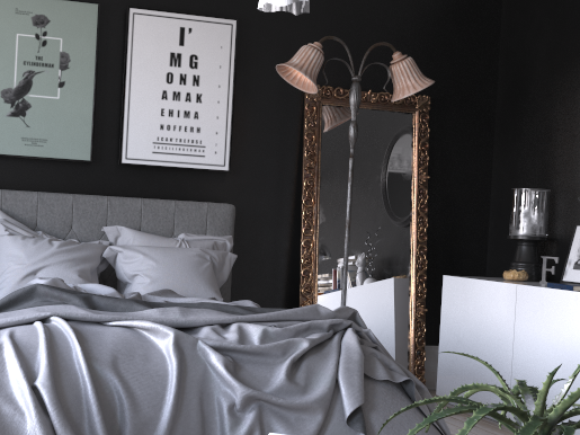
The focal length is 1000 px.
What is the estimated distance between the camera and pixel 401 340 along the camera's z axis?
288 inches

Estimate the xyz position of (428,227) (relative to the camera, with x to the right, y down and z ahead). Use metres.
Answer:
(1.04, 0.07, 7.58)

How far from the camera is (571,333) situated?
221 inches

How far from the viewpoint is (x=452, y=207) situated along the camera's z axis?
7.65m

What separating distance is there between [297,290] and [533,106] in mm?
2138

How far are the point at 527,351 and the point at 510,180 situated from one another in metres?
1.86

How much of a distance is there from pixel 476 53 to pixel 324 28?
4.08 ft

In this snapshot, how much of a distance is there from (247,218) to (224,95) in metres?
0.88

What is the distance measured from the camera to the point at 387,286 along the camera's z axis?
7311 mm

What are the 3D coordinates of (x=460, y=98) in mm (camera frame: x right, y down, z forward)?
(1280, -895, 7667)

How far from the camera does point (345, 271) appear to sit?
6622 millimetres

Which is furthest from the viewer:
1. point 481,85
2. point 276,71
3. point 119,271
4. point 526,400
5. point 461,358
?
point 481,85

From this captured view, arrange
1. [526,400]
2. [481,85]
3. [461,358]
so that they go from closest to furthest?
1. [526,400]
2. [461,358]
3. [481,85]

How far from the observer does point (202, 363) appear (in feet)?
13.8

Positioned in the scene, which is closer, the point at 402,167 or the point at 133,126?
the point at 133,126

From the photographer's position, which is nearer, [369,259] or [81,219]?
[81,219]

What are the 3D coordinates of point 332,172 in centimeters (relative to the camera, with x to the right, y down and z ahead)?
(31, -32, 724)

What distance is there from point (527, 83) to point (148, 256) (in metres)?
3.11

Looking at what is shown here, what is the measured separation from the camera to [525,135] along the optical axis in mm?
7370

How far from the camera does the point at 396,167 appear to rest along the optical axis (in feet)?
24.3

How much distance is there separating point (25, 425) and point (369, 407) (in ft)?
4.82

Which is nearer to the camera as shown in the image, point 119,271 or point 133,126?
point 119,271

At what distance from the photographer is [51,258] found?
594 centimetres
